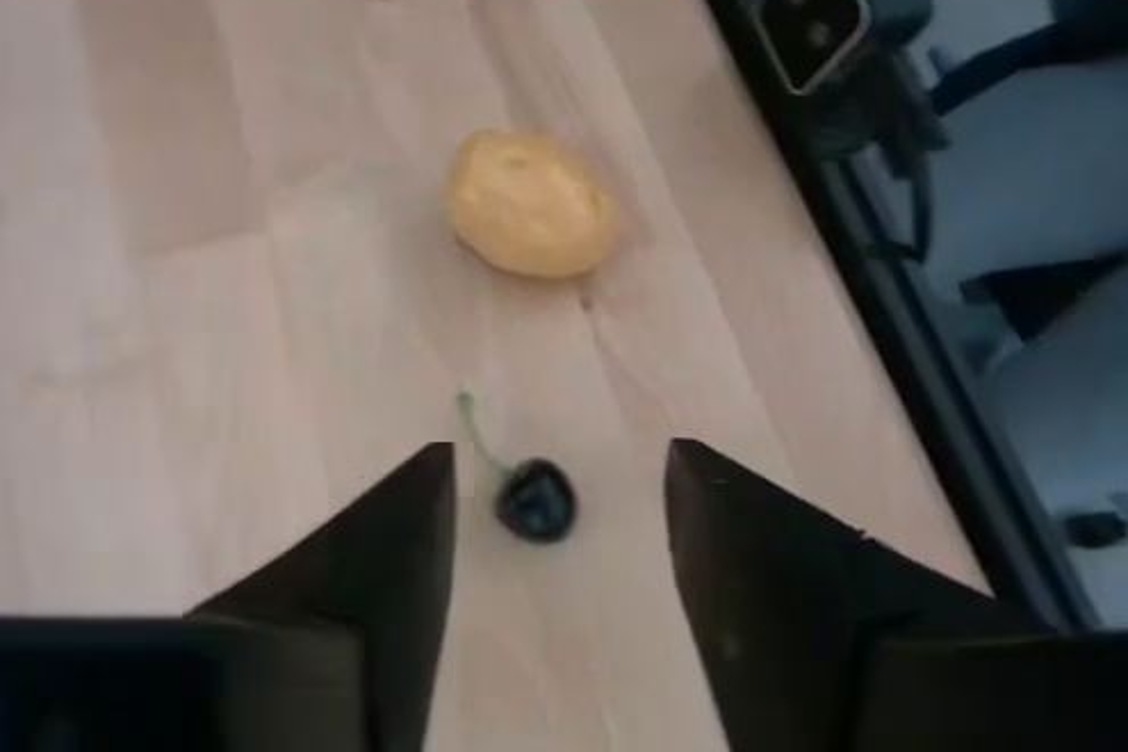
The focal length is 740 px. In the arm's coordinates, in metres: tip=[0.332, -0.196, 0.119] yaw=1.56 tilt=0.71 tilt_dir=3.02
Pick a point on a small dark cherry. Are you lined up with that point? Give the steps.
Small dark cherry: pixel (536, 497)
Where the gripper would land, going straight down: (476, 554)
Gap right in the picture ≈ 0.016 m
Gap up in the picture ≈ 0.016 m
Picture right, in the arm's axes = (cos(yaw), sin(yaw)) = (cos(1.56), sin(1.56)) = (0.011, 1.000)
Picture up, in the arm's axes = (-sin(yaw), cos(yaw)) = (-1.000, 0.011)
Move = gap right × picture right + gap up × picture up = 0.016 × (0.011, 1.000) + 0.016 × (-1.000, 0.011) = (-0.016, 0.016) m
New position = tip + move = (0.332, -0.196) + (-0.016, 0.016) = (0.316, -0.180) m
Length of the move = √((-0.016)² + 0.016²) = 0.023 m
Lined up (within 0.02 m)? 0.023 ≥ 0.02, so no
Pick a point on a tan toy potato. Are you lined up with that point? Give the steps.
Tan toy potato: pixel (532, 203)
Where the gripper would land, going straight down: (476, 554)
Gap right in the picture ≈ 0.013 m
Gap up in the picture ≈ 0.101 m
Picture right, in the arm's axes = (cos(yaw), sin(yaw)) = (cos(1.56), sin(1.56)) = (0.011, 1.000)
Picture up, in the arm's axes = (-sin(yaw), cos(yaw)) = (-1.000, 0.011)
Move = gap right × picture right + gap up × picture up = 0.013 × (0.011, 1.000) + 0.101 × (-1.000, 0.011) = (-0.101, 0.014) m
New position = tip + move = (0.332, -0.196) + (-0.101, 0.014) = (0.231, -0.182) m
Length of the move = √((-0.101)² + 0.014²) = 0.102 m
Lined up (within 0.02 m)? 0.102 ≥ 0.02, so no
